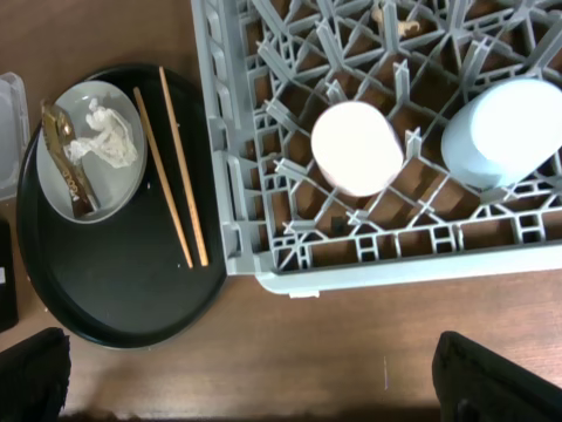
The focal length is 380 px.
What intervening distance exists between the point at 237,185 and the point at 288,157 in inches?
3.15

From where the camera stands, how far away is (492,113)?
259 millimetres

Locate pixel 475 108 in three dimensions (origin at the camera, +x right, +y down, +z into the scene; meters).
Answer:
(0.129, -0.069, 0.264)

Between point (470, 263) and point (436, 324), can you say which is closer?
point (470, 263)

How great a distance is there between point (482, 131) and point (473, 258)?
0.400 feet

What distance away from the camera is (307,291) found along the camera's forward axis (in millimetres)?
383

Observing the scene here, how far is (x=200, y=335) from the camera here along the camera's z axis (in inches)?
17.61

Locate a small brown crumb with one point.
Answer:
[402, 27]

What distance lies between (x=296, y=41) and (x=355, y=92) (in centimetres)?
8.1

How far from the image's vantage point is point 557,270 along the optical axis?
34.5 cm

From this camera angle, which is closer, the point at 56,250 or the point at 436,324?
the point at 436,324

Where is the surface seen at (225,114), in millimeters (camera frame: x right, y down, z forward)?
(-55, -94, 366)

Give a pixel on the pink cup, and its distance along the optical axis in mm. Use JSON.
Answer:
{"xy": [356, 147], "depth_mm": 288}

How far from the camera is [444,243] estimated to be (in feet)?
1.177

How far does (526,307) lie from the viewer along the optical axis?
0.351m

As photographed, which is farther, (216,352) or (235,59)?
(216,352)

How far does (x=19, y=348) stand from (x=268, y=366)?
0.378m

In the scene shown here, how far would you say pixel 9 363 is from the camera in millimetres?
69

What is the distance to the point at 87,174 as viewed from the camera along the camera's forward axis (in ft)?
1.649
